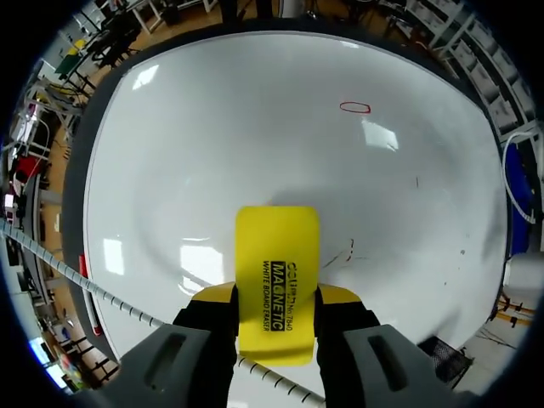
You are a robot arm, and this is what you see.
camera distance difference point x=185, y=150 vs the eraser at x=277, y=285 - 7 centimeters
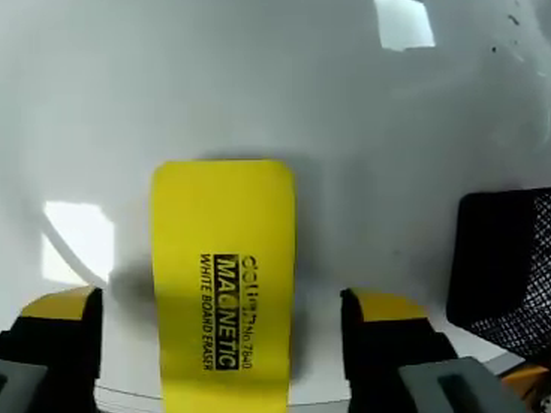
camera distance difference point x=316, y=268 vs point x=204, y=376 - 5 centimeters
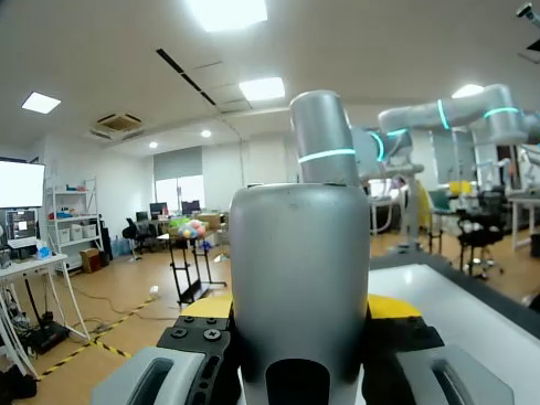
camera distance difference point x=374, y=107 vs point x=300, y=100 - 347 centimeters
